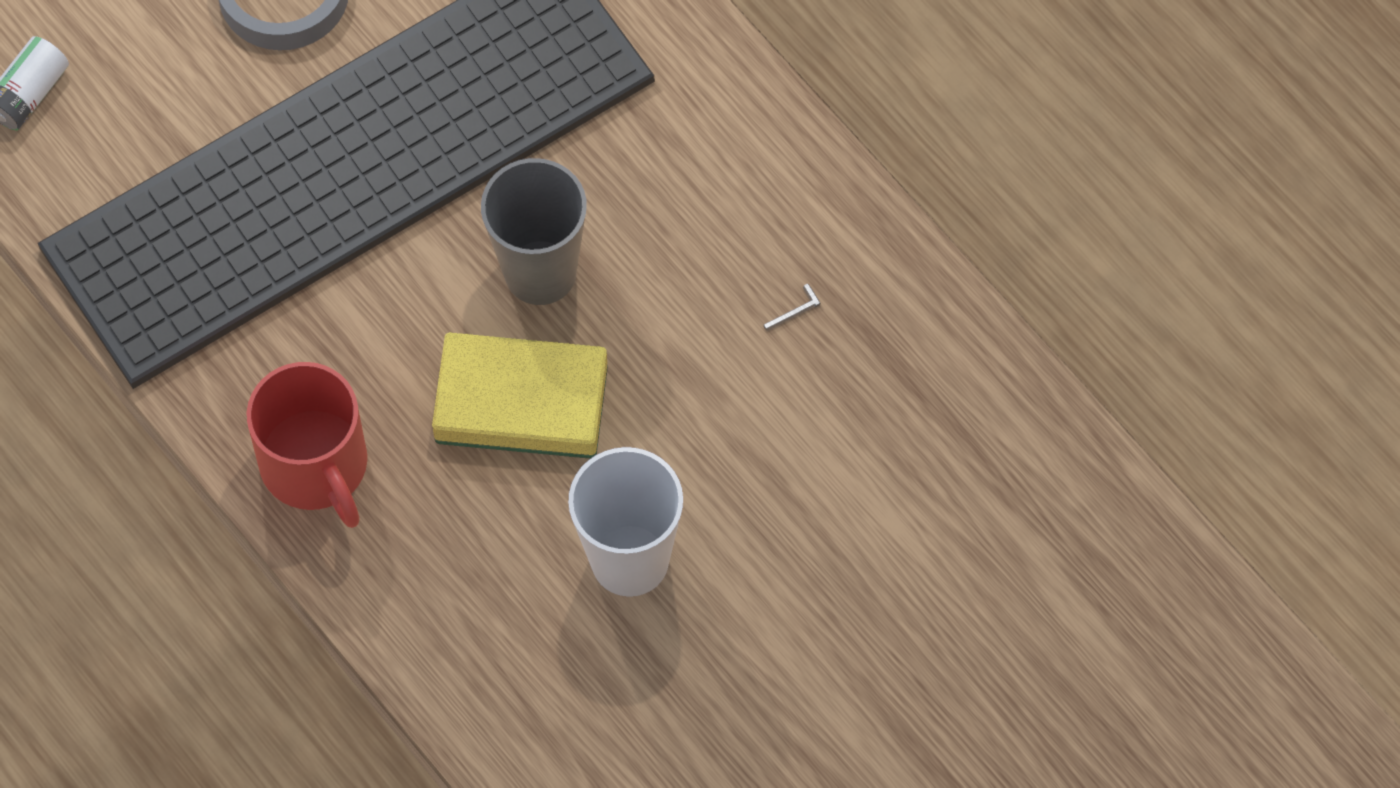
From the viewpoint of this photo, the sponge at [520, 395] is 3.22 m away.
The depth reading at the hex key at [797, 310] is 3.27 m.
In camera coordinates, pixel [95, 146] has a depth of 3.33 m.
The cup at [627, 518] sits 3.20 m from the camera.
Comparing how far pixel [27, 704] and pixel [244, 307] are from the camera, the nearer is pixel [244, 307].
